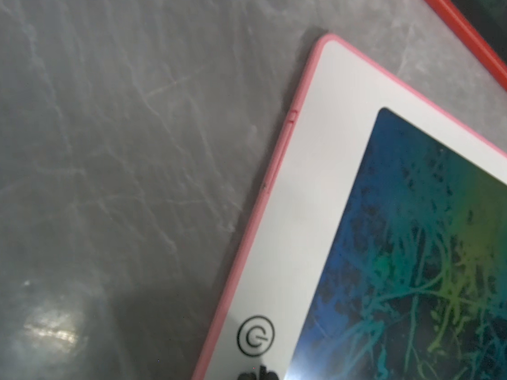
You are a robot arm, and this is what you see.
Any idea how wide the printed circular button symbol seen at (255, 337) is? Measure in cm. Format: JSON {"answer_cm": 1.2}
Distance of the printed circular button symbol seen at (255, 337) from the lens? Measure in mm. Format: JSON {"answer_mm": 98}
